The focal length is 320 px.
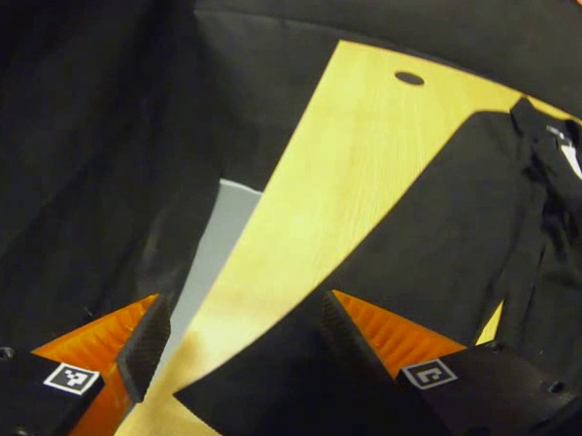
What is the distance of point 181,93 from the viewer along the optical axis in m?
0.65

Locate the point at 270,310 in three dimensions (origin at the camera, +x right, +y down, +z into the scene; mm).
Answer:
(-11, 66, 185)

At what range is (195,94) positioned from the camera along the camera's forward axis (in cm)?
72.0

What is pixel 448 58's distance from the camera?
0.56 meters

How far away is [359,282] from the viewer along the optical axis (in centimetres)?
20.2

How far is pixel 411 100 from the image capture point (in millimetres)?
362

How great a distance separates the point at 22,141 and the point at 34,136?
0.02m

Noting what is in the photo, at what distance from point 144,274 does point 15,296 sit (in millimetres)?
435

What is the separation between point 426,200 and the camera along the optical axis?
253mm

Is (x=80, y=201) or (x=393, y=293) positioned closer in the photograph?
(x=393, y=293)

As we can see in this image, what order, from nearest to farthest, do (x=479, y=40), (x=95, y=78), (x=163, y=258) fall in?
(x=95, y=78)
(x=479, y=40)
(x=163, y=258)

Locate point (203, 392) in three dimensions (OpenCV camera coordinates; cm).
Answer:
(-4.3, 11.6, 14.4)

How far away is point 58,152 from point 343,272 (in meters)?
0.39

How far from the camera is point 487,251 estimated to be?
0.22m

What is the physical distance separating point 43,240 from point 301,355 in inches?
15.59

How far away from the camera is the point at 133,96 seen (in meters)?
0.46

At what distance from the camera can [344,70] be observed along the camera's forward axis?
393mm

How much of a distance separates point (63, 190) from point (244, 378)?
391 millimetres

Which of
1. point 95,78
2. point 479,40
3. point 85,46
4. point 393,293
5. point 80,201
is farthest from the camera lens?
point 479,40

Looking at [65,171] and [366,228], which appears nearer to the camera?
[366,228]

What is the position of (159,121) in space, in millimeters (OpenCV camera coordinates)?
(-283, -233, 592)

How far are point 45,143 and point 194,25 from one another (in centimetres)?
53.0

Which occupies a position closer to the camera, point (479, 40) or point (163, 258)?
point (479, 40)
